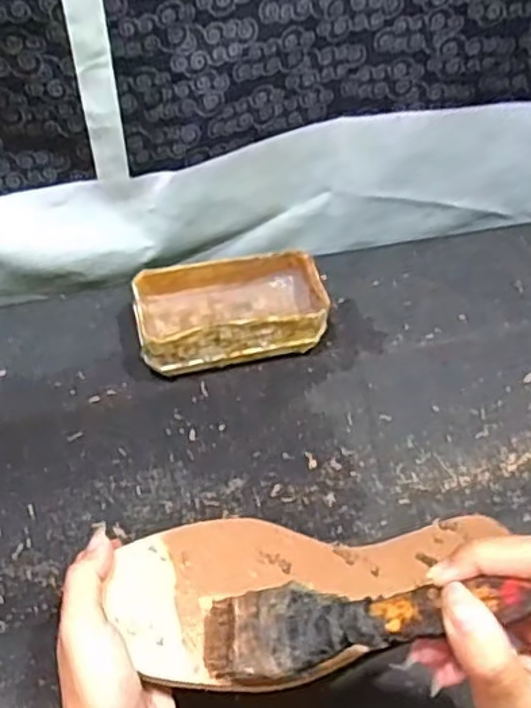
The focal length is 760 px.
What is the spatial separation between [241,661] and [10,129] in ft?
1.647

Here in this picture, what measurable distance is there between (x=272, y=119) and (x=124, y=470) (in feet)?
1.278

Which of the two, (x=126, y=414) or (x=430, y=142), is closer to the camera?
(x=126, y=414)

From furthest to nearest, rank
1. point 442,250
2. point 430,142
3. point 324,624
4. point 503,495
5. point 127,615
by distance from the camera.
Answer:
point 430,142 → point 442,250 → point 503,495 → point 127,615 → point 324,624

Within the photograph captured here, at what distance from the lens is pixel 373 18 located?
0.691 metres

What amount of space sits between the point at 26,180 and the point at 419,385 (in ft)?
1.314

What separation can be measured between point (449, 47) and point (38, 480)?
53.5cm

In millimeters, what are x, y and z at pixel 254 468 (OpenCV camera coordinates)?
(-7, 78, 508)

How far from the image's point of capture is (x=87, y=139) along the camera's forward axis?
0.668m

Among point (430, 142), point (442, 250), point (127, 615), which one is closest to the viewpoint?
point (127, 615)

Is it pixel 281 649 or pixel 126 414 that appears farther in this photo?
pixel 126 414

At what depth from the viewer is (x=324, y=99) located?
2.432 feet

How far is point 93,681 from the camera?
1.041ft

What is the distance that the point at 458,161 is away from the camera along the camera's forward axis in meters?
0.839

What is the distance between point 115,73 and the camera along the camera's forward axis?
0.625 m

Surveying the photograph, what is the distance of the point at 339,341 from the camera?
0.537m

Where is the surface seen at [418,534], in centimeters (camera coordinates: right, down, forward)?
(8.5, 10.1, 42.0)

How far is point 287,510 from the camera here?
48.6 centimetres

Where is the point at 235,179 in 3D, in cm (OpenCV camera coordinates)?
(-3.0, -17.3, 76.9)

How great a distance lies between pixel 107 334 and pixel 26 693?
244 millimetres

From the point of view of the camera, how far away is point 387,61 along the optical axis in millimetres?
727

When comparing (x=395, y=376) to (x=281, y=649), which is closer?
(x=281, y=649)

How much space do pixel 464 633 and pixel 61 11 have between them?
51.4 centimetres
